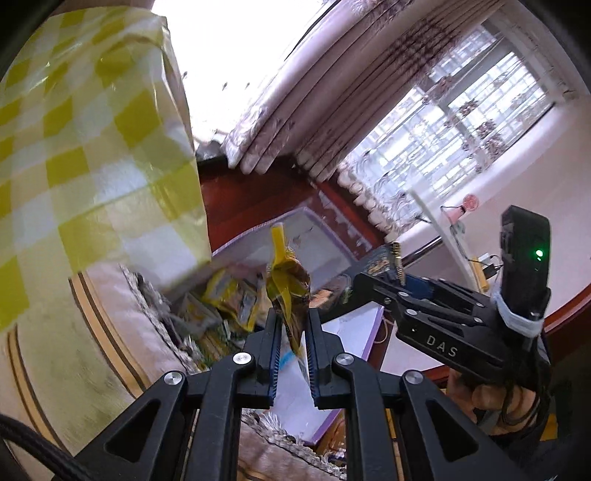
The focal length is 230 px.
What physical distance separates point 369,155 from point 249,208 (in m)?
1.019

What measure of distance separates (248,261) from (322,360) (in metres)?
0.307

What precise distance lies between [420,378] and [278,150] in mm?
1259

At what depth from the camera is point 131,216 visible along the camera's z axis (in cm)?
16.9

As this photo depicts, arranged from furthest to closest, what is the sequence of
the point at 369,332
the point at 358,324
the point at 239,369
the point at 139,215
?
the point at 358,324 > the point at 369,332 > the point at 139,215 > the point at 239,369

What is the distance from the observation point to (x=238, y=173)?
4.360 ft

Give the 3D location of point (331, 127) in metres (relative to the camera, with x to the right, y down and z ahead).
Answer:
(0.271, -0.868, 1.381)

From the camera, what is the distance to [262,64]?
2.585ft

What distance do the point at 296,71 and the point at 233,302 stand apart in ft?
3.069

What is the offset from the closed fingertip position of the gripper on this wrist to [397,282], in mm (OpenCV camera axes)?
(88, -12, 43)

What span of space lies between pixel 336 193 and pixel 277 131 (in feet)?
3.095

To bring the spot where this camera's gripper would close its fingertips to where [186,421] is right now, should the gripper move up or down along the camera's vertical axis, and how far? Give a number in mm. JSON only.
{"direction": "down", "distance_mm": 22}

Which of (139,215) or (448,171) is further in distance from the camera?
(448,171)

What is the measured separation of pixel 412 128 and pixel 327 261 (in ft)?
5.018

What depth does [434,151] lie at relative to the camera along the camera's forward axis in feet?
4.351

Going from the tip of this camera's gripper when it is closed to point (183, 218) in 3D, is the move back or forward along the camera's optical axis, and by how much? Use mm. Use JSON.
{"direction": "forward", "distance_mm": 72}

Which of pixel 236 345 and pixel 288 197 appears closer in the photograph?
pixel 236 345

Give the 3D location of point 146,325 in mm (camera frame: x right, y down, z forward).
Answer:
(-84, 41, 108)

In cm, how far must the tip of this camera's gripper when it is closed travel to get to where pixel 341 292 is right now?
7.8

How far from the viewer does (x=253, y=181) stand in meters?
1.366

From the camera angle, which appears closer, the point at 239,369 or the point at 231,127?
the point at 239,369

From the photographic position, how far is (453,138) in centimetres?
120.2

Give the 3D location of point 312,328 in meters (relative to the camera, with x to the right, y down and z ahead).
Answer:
(0.009, 0.033, 0.099)

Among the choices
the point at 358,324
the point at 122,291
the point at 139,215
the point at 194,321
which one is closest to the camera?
the point at 122,291

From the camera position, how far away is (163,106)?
0.182 meters

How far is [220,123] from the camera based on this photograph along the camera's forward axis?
1023mm

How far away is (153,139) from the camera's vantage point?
0.195m
